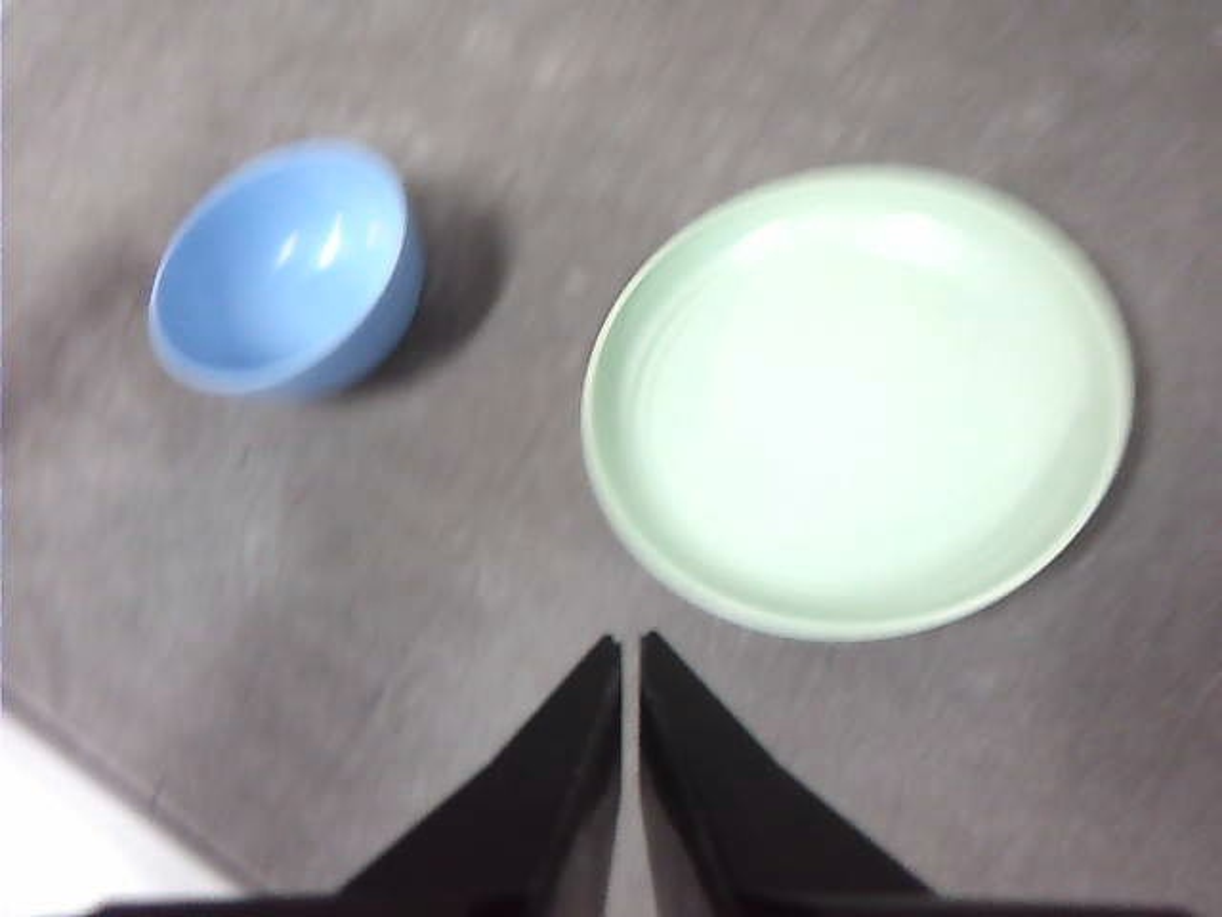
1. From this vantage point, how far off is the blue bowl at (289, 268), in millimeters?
456 millimeters
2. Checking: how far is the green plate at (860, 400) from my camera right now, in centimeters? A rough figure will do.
35 centimeters
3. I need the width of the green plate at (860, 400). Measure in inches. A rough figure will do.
8 inches
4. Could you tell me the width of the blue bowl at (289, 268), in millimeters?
131 millimeters
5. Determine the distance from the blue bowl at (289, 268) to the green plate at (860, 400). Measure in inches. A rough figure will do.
12 inches
